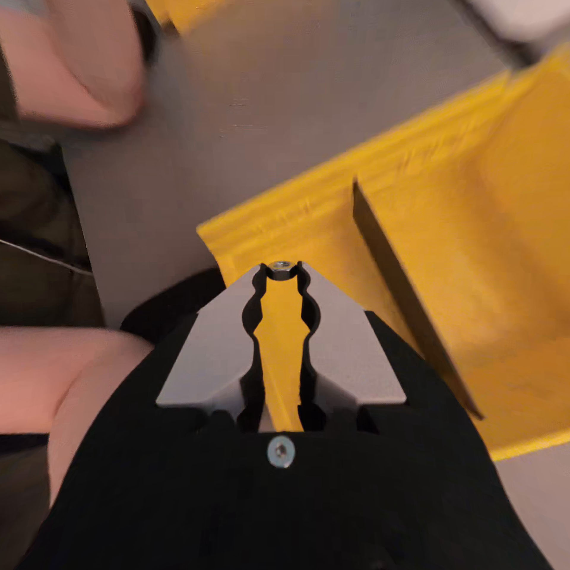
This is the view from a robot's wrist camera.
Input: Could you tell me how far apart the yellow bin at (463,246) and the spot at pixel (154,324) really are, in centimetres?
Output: The distance is about 35.3 centimetres.
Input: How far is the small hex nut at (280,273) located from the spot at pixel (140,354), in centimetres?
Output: They're about 19.0 centimetres apart.
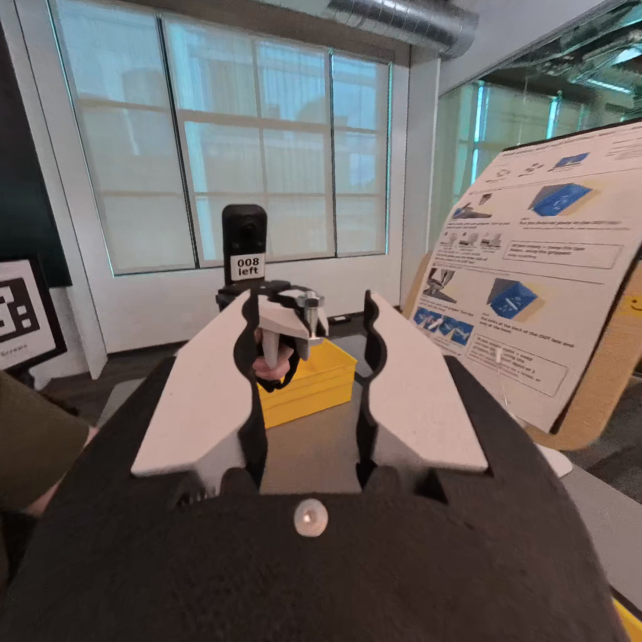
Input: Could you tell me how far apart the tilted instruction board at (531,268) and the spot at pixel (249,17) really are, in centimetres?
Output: The distance is about 334.9 centimetres.
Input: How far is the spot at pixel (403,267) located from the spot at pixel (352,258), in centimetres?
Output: They're about 74.5 centimetres apart.
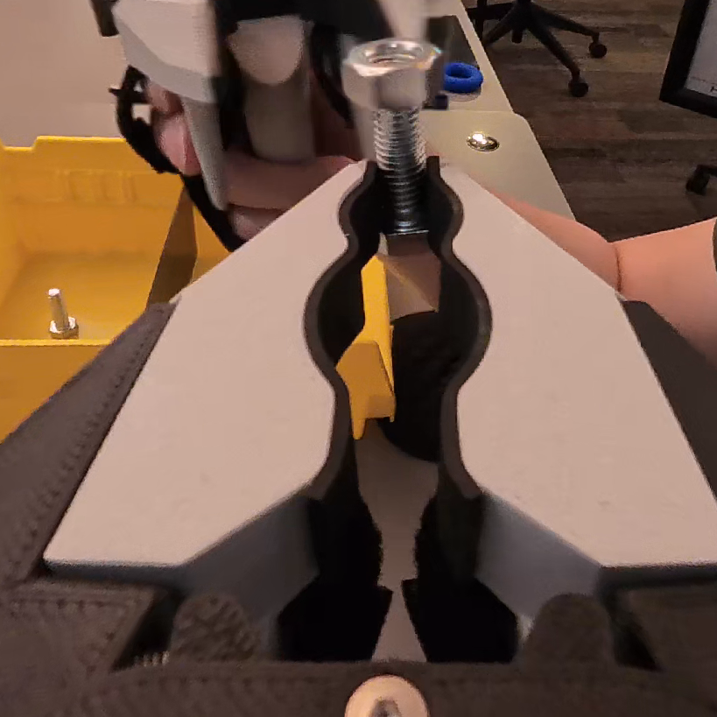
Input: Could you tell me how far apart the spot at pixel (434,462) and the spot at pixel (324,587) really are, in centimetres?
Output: The distance is about 10.3 centimetres.
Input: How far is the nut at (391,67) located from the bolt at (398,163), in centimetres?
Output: They're about 1.8 centimetres apart.
